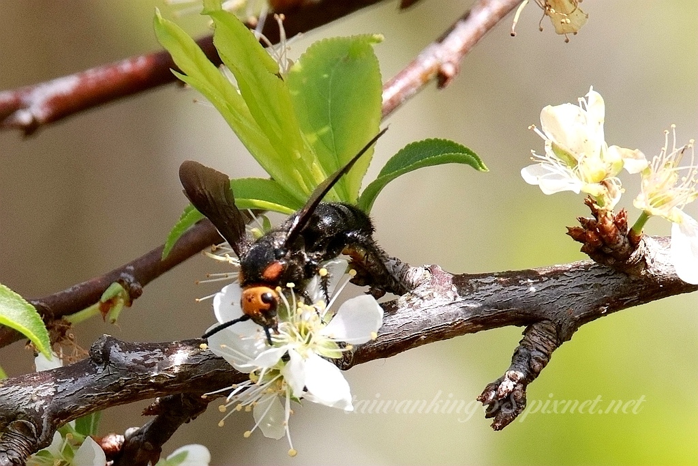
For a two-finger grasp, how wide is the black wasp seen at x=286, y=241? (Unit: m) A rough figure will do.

0.03 m

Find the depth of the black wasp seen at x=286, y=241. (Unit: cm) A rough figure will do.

15 cm

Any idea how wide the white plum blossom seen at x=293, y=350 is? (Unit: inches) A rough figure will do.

1 in

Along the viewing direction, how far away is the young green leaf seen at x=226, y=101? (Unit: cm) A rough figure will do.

15 cm

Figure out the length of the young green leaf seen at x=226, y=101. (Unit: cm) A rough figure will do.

3 cm

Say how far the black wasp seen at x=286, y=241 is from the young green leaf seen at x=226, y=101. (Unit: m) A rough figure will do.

0.02 m

